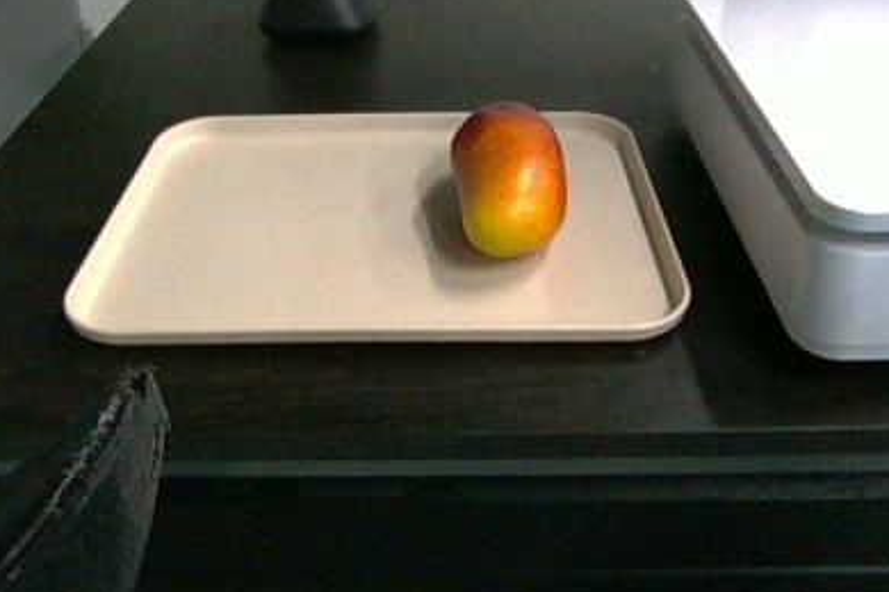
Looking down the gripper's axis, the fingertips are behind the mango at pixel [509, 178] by 324 millimetres.
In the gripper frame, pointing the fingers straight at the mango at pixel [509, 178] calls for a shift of 23 millimetres to the right and 161 millimetres down.
